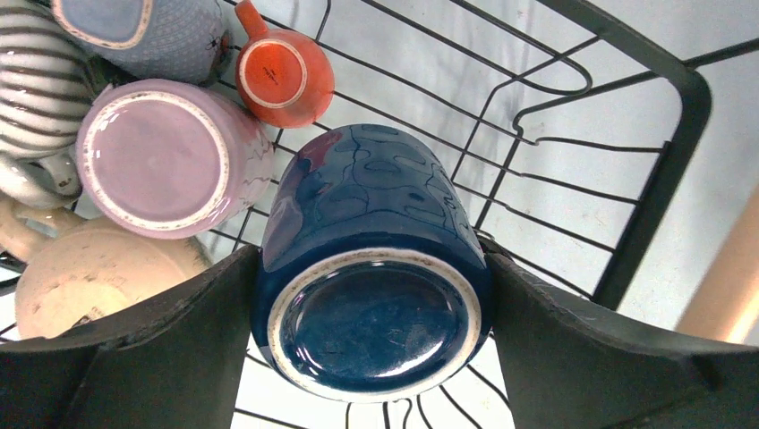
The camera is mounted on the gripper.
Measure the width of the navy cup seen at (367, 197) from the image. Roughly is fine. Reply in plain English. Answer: It's about 73 millimeters across.
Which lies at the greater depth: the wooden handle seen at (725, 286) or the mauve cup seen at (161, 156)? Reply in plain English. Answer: That's the mauve cup.
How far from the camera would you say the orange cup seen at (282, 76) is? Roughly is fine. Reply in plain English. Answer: Estimated at 223 millimeters.
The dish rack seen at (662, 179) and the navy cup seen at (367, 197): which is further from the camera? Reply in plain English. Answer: The dish rack.
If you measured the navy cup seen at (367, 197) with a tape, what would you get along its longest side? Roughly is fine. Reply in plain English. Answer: 109 millimeters or so.
